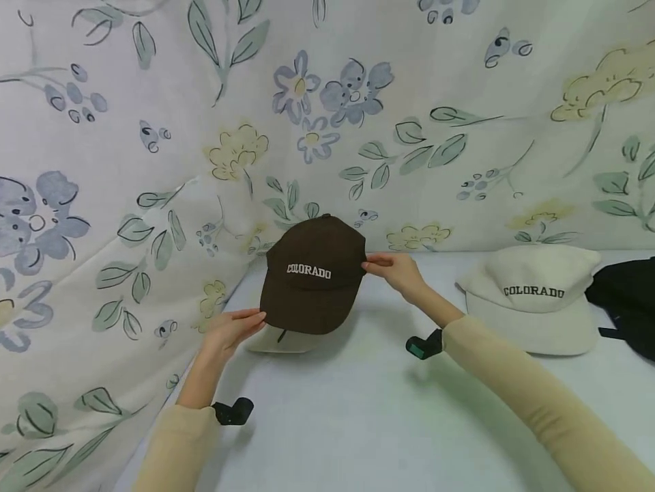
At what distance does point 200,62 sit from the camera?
0.469 metres

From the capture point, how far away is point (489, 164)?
0.559m

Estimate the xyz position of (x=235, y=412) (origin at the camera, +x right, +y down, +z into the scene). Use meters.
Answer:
(-0.123, 0.247, 0.422)

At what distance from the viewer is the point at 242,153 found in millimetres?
560

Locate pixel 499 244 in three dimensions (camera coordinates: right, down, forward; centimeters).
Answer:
(35.9, -0.5, 68.5)

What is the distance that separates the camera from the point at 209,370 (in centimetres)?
41.3

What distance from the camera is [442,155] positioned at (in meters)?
0.562

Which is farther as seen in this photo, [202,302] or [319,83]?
[202,302]

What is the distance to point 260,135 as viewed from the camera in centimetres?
55.6

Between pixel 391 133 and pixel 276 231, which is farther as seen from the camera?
pixel 276 231

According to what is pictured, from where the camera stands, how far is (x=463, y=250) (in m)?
0.716

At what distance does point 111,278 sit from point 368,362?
40.9 centimetres

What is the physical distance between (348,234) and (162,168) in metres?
0.319

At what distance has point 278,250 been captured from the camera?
567mm

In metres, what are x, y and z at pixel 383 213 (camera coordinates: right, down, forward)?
(0.115, -0.075, 0.670)

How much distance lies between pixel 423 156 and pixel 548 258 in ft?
0.910

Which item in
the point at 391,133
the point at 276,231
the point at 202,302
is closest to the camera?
the point at 391,133

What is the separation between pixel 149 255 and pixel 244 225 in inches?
9.32

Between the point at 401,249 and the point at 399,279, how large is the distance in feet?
0.893

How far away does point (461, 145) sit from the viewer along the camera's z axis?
0.548 m

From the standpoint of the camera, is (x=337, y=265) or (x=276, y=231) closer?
(x=337, y=265)

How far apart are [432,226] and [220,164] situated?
1.462 ft

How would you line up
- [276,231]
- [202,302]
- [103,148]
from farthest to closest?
[276,231] → [202,302] → [103,148]
